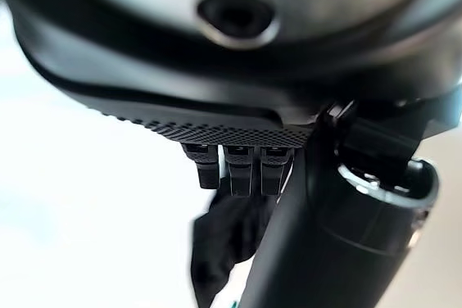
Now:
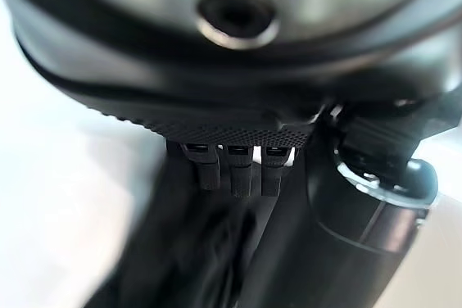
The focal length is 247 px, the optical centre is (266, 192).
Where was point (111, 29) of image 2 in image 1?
on the gripper
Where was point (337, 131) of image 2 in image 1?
on the gripper
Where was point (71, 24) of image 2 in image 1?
on the gripper
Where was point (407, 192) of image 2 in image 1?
on the gripper
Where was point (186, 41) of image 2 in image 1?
on the gripper
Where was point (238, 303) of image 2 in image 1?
on the gripper
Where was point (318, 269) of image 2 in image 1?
on the gripper
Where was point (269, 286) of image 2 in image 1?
on the gripper
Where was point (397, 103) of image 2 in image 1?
on the gripper
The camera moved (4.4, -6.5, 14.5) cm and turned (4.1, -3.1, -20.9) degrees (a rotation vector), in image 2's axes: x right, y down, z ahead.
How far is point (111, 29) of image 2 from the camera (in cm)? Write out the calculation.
In image 1: it moves with the camera, so can't triangulate
Depth ≈ 5.0 cm
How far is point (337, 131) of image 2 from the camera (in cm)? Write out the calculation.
In image 1: it moves with the camera, so can't triangulate
Depth ≈ 6.1 cm
